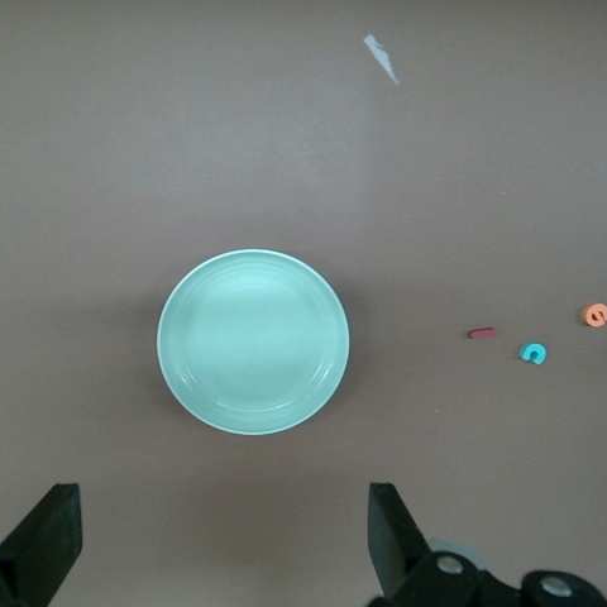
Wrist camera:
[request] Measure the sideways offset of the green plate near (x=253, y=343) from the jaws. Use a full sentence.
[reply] The left/right displacement of the green plate near (x=253, y=343) relative to the tool tip is 6 millimetres right.
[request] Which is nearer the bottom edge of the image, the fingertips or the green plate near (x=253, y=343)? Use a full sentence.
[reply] The fingertips are nearer the bottom of the image than the green plate near (x=253, y=343).
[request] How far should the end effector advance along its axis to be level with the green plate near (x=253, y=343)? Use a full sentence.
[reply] The along-axis distance from the fingertips to the green plate near (x=253, y=343) works out to 362 millimetres.
